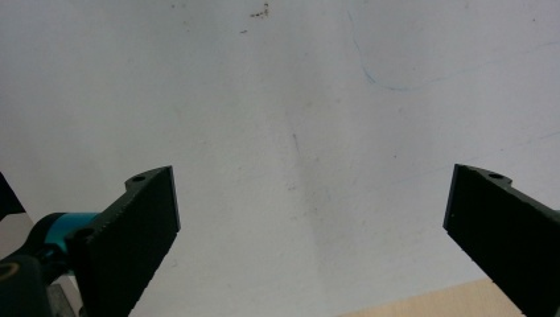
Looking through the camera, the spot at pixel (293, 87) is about 0.22 m away.
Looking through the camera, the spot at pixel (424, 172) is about 0.24 m away.
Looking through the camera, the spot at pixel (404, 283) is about 0.27 m away.
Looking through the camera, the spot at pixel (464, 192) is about 0.09 m away.
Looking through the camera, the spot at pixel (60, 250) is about 0.06 m away.
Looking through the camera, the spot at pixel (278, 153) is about 0.23 m away.
